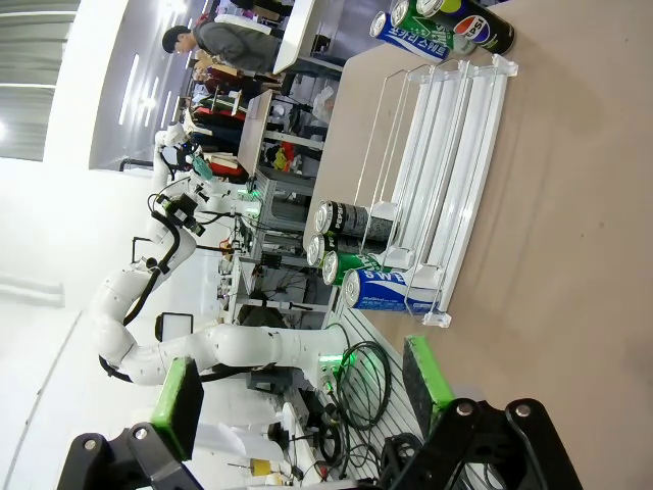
Query: Looking at this photo, is pixel column 247, row 199 farther from the camera than pixel column 22, row 232? Answer yes or no.
Result: No
Query: How far back from the lens is pixel column 262, row 240? A rough figure will do. Answer in a sentence.
Result: From the viewpoint of this photo, pixel column 262, row 240 is 9 feet away.
Query: Tell me if pixel column 149, row 20 is beyond 20 feet from the camera. Answer yes or no.
Result: No
Query: Depth of pixel column 273, row 136 from the viewer? A rough figure will do. Answer in a sentence.
Result: As far as I can tell, pixel column 273, row 136 is 8 feet from the camera.
Query: Estimate how far from the lens pixel column 52, row 169 is. A rough figure will do. Answer in a sentence.
Result: Along the camera's viewing axis, pixel column 52, row 169 is 11 feet out.
